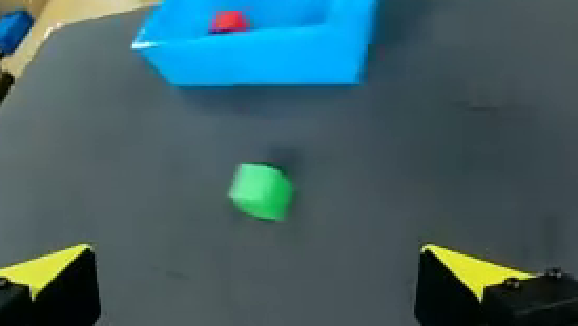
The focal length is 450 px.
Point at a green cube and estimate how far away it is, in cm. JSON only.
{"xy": [261, 190], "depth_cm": 31.9}
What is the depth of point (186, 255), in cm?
34.5
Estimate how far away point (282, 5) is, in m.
0.492
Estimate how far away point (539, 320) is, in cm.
6.5
